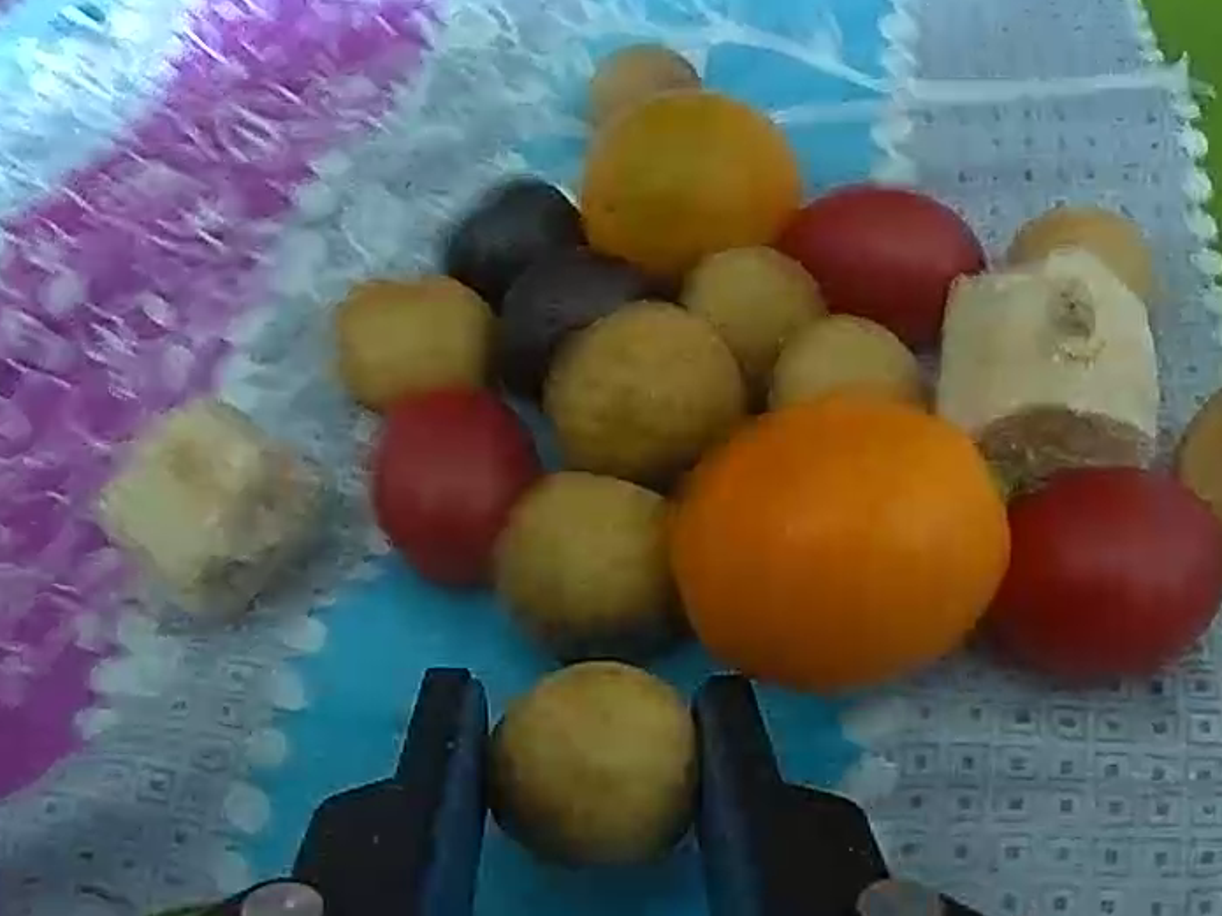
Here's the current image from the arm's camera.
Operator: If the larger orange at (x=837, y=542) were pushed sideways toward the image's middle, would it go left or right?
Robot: Left.
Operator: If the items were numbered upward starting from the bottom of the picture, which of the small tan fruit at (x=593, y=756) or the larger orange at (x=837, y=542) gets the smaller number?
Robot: The small tan fruit.
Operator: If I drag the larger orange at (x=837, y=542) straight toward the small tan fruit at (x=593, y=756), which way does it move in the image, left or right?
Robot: Left.
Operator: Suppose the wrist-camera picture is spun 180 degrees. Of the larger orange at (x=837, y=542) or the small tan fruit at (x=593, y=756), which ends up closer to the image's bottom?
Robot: The larger orange.
